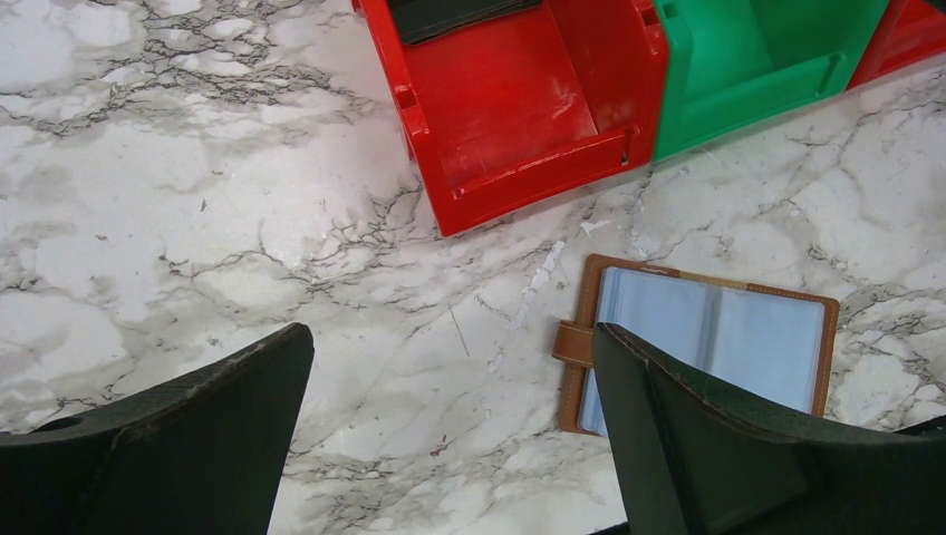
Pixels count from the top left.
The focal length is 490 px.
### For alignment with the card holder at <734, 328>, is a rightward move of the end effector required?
Yes

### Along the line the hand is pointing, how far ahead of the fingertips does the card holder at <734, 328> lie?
It's 7.4 centimeters.

